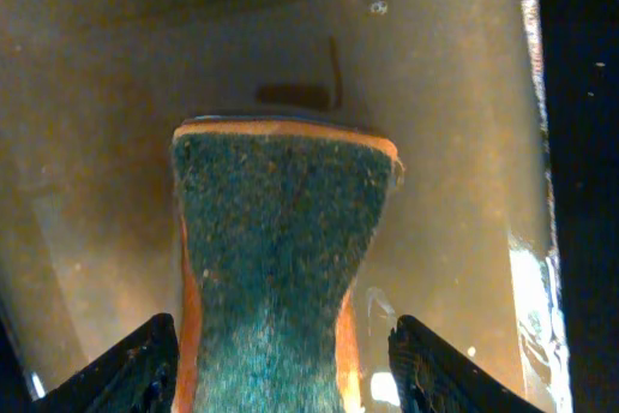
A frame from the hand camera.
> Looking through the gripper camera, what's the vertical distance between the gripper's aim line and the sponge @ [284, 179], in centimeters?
up 3.7
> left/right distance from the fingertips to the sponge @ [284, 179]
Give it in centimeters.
right 0.1
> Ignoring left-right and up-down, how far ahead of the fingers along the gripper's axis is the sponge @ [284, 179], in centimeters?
1.1
